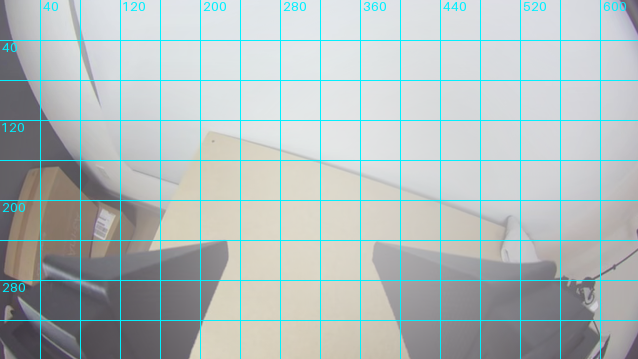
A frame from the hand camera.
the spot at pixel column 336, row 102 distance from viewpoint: 45.8 cm
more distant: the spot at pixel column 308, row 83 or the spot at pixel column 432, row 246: the spot at pixel column 432, row 246
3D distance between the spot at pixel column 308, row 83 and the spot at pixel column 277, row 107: 9.1 cm
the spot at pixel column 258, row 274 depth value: 41.2 cm
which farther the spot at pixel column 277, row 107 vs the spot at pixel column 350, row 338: the spot at pixel column 277, row 107
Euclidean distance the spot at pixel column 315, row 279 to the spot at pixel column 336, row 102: 33.6 cm
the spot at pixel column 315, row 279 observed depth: 43.6 cm
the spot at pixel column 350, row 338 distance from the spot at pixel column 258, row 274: 21.2 cm
